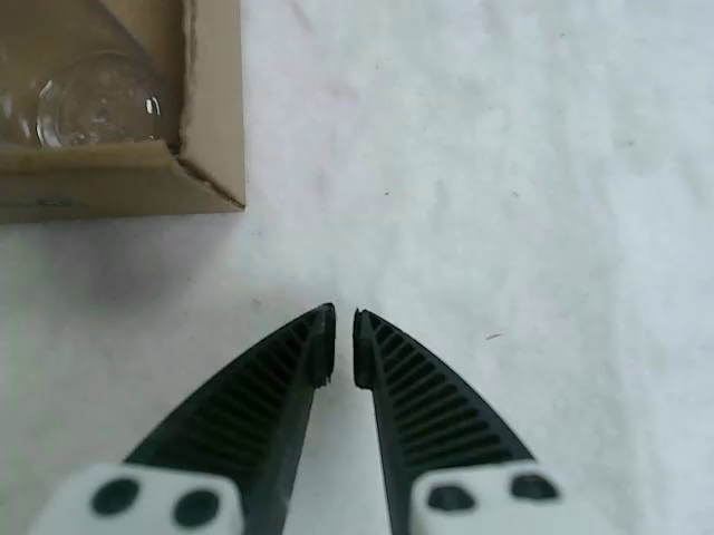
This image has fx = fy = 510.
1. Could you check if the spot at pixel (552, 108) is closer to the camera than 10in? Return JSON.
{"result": true}
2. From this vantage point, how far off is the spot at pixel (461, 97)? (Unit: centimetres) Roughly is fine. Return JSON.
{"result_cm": 19}
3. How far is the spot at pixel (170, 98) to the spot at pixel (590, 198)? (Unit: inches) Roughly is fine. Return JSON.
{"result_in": 6}
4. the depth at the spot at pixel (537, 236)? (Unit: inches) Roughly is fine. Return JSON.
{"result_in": 7}
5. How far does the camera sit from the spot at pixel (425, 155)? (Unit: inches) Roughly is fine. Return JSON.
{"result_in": 7}
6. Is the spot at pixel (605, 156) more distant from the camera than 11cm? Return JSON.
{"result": true}
